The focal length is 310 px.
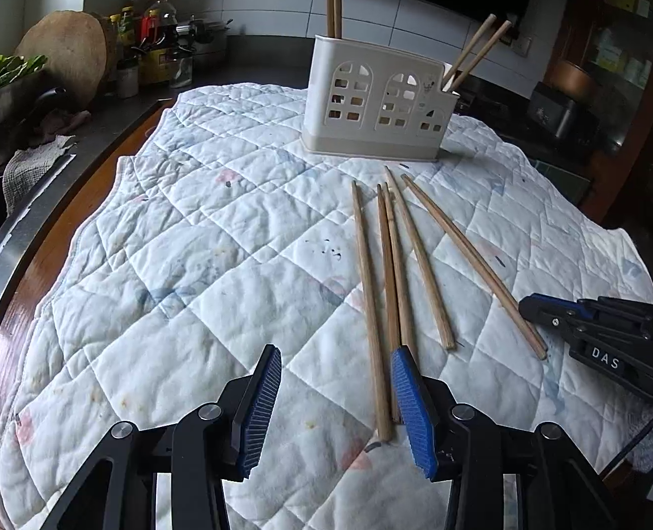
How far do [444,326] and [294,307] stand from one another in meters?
0.10

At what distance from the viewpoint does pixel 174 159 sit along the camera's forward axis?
30.8 centimetres

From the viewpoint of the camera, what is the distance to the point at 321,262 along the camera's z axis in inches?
8.77

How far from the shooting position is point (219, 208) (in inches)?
10.03

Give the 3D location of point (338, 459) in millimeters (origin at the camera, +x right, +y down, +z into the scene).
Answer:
(5, 94, 128)

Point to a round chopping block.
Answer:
[70, 54]

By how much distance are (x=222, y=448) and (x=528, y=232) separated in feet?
1.25

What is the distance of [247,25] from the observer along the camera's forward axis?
2.814ft

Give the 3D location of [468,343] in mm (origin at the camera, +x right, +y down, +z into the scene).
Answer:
(97, 54, 189)

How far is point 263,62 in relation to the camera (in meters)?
0.95

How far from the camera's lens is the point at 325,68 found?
282 millimetres

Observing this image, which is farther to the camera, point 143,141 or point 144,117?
point 144,117

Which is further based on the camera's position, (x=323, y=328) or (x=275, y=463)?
(x=323, y=328)

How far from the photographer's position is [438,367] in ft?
0.57

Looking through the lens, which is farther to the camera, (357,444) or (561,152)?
(561,152)

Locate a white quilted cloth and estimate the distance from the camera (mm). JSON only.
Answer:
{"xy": [194, 273], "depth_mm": 200}

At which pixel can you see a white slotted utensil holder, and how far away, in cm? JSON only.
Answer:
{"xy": [379, 103], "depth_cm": 31.8}

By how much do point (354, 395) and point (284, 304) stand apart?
0.07m

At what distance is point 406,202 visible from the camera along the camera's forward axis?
301 mm

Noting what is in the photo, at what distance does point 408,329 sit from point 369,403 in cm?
5.5
